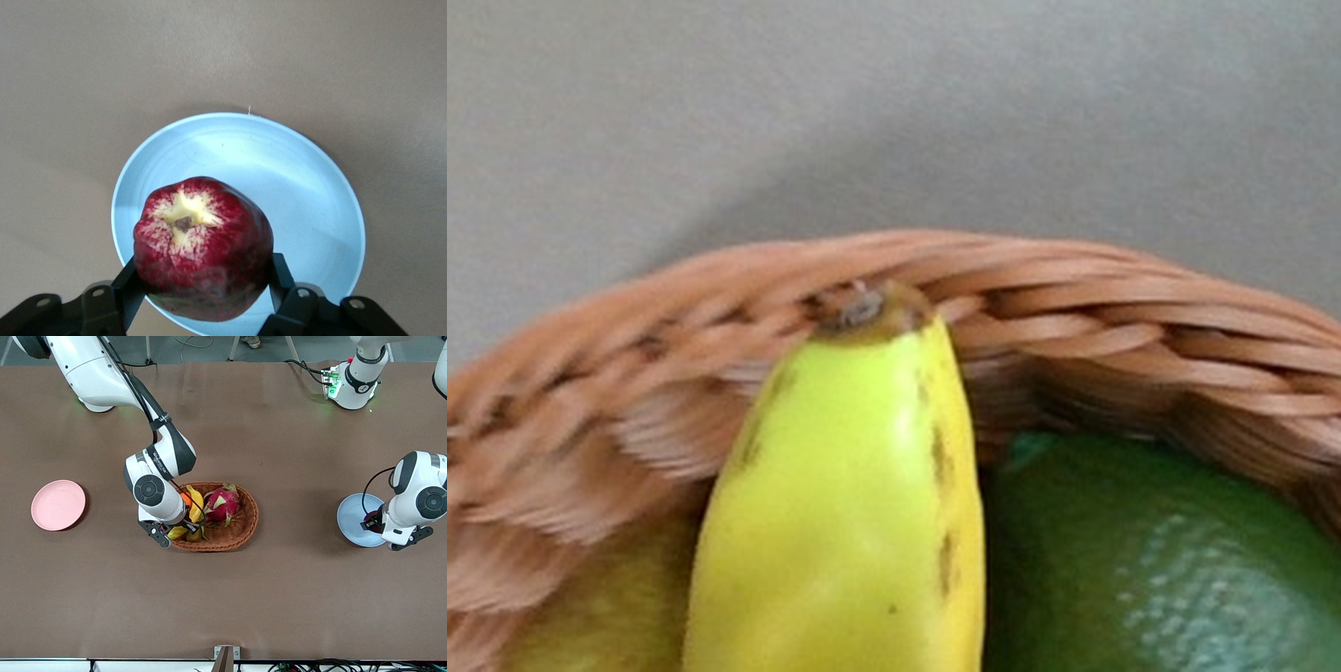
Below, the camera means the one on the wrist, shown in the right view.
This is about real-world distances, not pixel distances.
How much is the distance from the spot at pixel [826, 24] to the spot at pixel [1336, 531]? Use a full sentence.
The distance separating the spot at pixel [826, 24] and the spot at pixel [1336, 531] is roughly 124mm.
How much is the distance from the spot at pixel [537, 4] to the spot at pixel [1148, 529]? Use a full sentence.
The distance separating the spot at pixel [537, 4] and the spot at pixel [1148, 529] is roughly 143mm.
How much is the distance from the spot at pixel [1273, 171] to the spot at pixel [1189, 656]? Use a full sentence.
The distance separating the spot at pixel [1273, 171] and the spot at pixel [1189, 656] is roughly 99mm.
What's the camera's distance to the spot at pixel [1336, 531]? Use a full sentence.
Relative to the camera, the spot at pixel [1336, 531] sits at a depth of 170mm.
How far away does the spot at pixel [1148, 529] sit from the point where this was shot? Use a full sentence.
In this image, the depth of the spot at pixel [1148, 529] is roughly 156mm.
